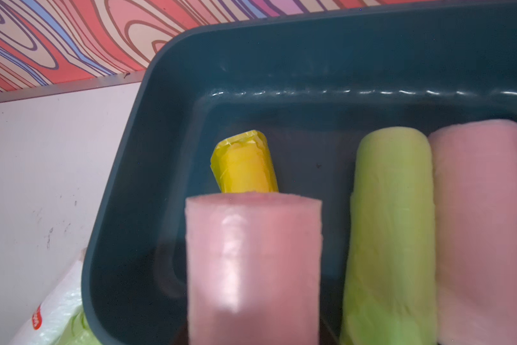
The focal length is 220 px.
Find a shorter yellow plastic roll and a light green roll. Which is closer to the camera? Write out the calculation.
Shorter yellow plastic roll: at (244, 164), depth ≈ 17.8 cm
Light green roll: at (389, 237), depth ≈ 14.0 cm
Compare the depths: 14.0 < 17.8
Closer: light green roll
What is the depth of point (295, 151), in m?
0.219
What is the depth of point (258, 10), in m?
0.255
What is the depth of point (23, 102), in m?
0.368
